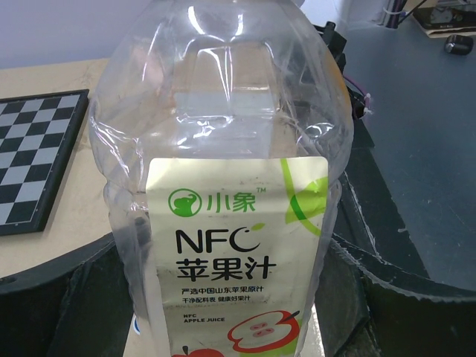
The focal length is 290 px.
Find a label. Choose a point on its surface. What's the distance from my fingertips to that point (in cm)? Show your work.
Where the fingertips would meet: at (226, 228), depth ~ 14.8 cm
Label: at (236, 223), depth ~ 8.4 cm
Forward = object depth - fingertip depth = 8.4 - 14.8 = -6.4 cm
Right of the fingertips ~ 0.6 cm
Down from the fingertips ~ -1.2 cm
Straight-line distance = sqrt(forward**2 + right**2 + down**2) = sqrt((-6.4)**2 + 0.6**2 + (-1.2)**2) = 6.5 cm
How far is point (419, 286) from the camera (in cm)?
7.1
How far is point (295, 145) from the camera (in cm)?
8.3
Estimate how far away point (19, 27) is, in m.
0.64
